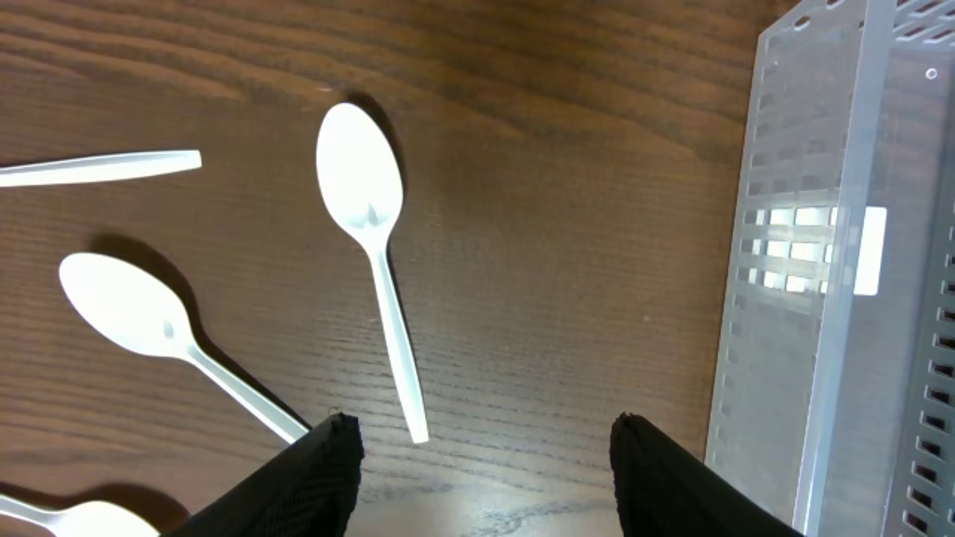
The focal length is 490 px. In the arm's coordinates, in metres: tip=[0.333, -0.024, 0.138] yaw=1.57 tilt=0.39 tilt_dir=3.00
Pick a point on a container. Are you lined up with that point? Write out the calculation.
Container: pixel (824, 425)
Where the gripper would land: (463, 315)
Gap right in the image ~ 0.123 m
Gap up in the image ~ -0.024 m
Image right, in the arm's axes = (cos(yaw), sin(yaw)) = (cos(1.57), sin(1.57)) = (0.001, 1.000)
Image up, in the arm's axes = (-sin(yaw), cos(yaw)) = (-1.000, 0.001)
Move = gap right * image right + gap up * image up = 0.123 * (0.001, 1.000) + (-0.024) * (-1.000, 0.001) = (0.024, 0.123) m
Target = tip + move = (0.333, -0.024) + (0.024, 0.123) = (0.357, 0.099) m
Distance to move = sqrt(0.024**2 + 0.123**2) = 0.125 m
Lined up (within 0.02 m)? 0.125 >= 0.02, so no
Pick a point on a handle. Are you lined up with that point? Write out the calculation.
Handle: pixel (393, 321)
Where the gripper would land: (463, 315)
Gap right in the image ~ -0.035 m
Gap up in the image ~ -0.003 m
Image right, in the arm's axes = (cos(yaw), sin(yaw)) = (cos(1.57), sin(1.57)) = (0.001, 1.000)
Image up, in the arm's axes = (-sin(yaw), cos(yaw)) = (-1.000, 0.001)
Move = gap right * image right + gap up * image up = -0.035 * (0.001, 1.000) + (-0.003) * (-1.000, 0.001) = (0.003, -0.035) m
Target = tip + move = (0.333, -0.024) + (0.003, -0.035) = (0.336, -0.059) m
Distance to move = sqrt(0.003**2 + (-0.035)**2) = 0.035 m
Lined up (within 0.02 m)? 0.035 >= 0.02, so no
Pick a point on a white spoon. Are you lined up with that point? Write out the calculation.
White spoon: pixel (94, 513)
Where the gripper would land: (463, 315)
Gap right in the image ~ -0.186 m
Gap up in the image ~ -0.102 m
Image right, in the arm's axes = (cos(yaw), sin(yaw)) = (cos(1.57), sin(1.57)) = (0.001, 1.000)
Image up, in the arm's axes = (-sin(yaw), cos(yaw)) = (-1.000, 0.001)
Move = gap right * image right + gap up * image up = -0.186 * (0.001, 1.000) + (-0.102) * (-1.000, 0.001) = (0.102, -0.186) m
Target = tip + move = (0.333, -0.024) + (0.102, -0.186) = (0.435, -0.210) m
Distance to move = sqrt(0.102**2 + (-0.186)**2) = 0.212 m
Lined up (within 0.02 m)? 0.212 >= 0.02, so no
